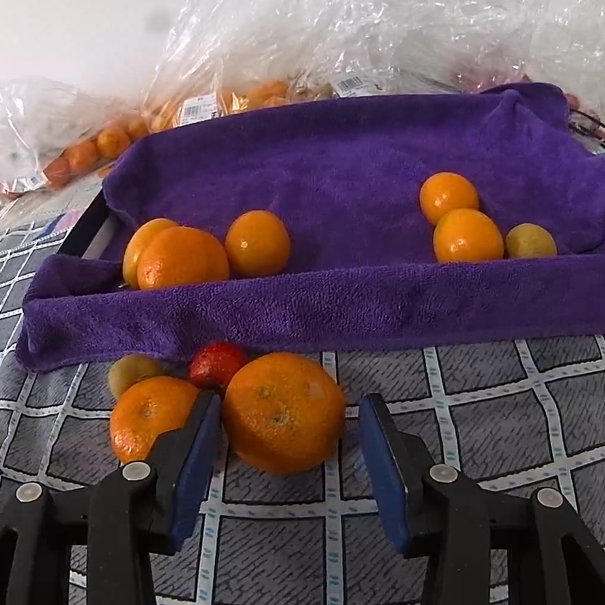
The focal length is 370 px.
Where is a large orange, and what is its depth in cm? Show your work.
Position in the image: (284, 407)
Edges: (226, 432), (342, 393)
Span in pixels = √((342 - 226)² + (432 - 393)²) = 122 px
Physical span ≈ 3.9 cm
Distance = focal length · physical span / span in pixels = 370 · 3.9 / 122 = 11.8 cm
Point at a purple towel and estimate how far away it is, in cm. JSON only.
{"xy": [341, 168], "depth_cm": 24.5}
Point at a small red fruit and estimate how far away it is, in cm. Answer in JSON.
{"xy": [214, 363], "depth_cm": 13.7}
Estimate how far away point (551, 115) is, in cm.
22.6
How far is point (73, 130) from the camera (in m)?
0.330
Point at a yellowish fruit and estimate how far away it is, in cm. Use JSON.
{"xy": [528, 241], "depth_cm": 13.9}
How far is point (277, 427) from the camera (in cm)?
10.7
